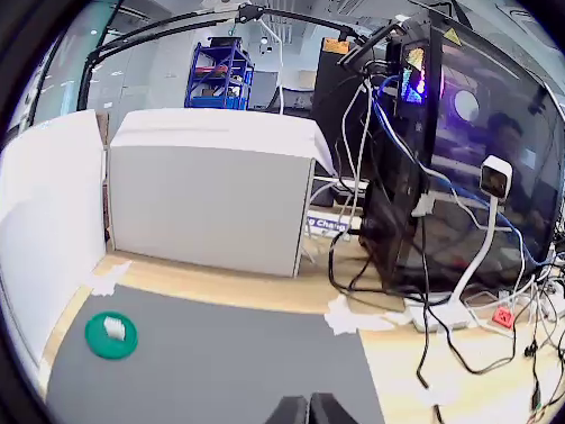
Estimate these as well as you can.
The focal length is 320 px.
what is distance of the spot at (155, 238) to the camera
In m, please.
~0.485 meters
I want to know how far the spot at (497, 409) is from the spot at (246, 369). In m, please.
~0.321 meters
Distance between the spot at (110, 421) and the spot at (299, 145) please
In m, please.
~0.452 meters
